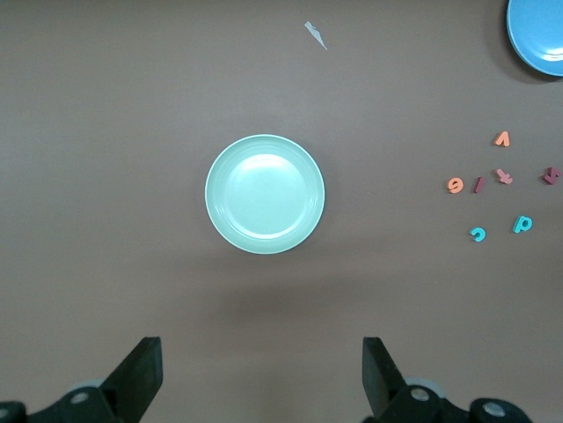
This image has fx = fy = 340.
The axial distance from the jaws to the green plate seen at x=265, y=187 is 42.3 centimeters.
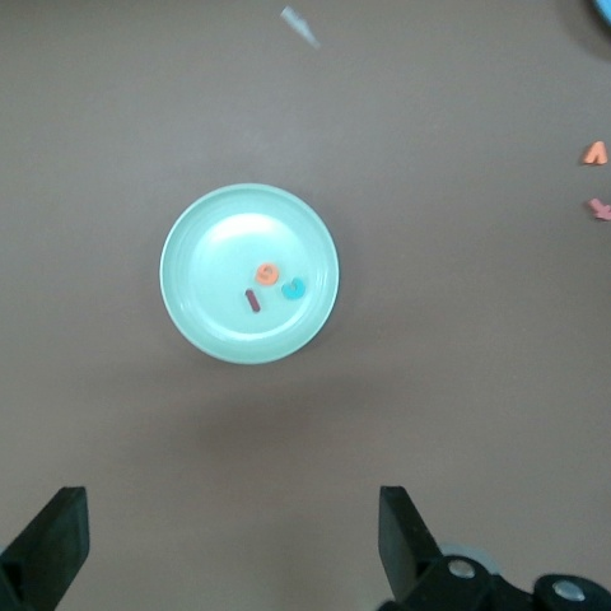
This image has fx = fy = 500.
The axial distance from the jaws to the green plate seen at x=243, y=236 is 40.4 centimeters.
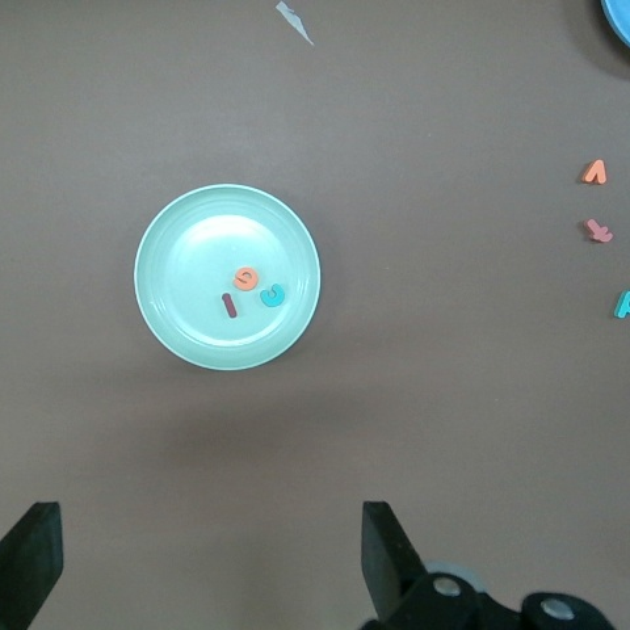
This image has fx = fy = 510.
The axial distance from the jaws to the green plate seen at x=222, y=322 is 40.3 centimeters.
